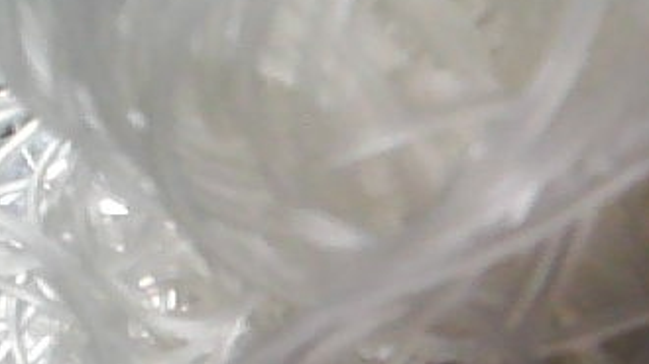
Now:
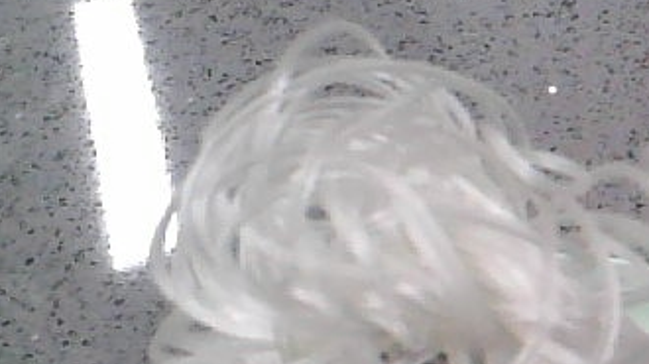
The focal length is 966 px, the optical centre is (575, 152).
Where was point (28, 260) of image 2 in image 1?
out of view
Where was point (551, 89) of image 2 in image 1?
out of view
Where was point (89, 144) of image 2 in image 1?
out of view
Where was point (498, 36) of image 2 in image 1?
out of view
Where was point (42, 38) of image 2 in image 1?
out of view
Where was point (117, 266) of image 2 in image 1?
out of view
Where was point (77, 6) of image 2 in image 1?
out of view
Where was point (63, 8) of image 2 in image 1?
out of view
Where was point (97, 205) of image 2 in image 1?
out of view
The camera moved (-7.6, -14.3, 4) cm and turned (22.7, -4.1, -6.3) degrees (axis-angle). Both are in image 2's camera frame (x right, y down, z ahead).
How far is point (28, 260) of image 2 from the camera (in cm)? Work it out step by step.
Match in image 1: out of view, so can't triangulate
Depth by eye ≈ 30.0 cm
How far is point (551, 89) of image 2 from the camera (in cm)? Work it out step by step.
Match in image 1: out of view, so can't triangulate
Depth by eye ≈ 34.1 cm
